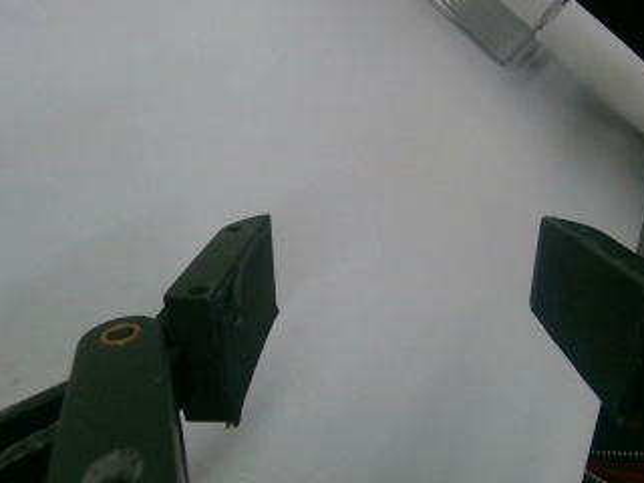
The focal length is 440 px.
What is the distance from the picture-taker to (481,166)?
0.26 meters

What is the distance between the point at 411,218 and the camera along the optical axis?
0.21 m

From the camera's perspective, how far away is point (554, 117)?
317 millimetres

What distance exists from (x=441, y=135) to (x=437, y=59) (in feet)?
0.24

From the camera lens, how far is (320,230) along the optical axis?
191 millimetres

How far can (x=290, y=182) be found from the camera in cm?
19.8

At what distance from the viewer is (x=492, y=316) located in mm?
204

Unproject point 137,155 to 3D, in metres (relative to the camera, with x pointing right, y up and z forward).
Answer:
(-0.072, 0.034, 0.178)

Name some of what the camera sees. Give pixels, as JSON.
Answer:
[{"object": "clear rack", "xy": [496, 25]}]

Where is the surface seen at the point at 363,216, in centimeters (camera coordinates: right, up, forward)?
(2.0, 1.2, 20.4)

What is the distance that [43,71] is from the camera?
0.18 metres

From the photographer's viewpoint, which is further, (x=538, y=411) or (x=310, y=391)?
(x=538, y=411)

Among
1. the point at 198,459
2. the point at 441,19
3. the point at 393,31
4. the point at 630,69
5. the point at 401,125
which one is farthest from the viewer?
the point at 630,69

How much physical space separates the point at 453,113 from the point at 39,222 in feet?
0.74

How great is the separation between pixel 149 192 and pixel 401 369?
120mm

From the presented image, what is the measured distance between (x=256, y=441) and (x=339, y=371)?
38 mm

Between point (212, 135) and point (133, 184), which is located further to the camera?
point (212, 135)

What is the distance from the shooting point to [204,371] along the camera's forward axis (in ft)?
0.25
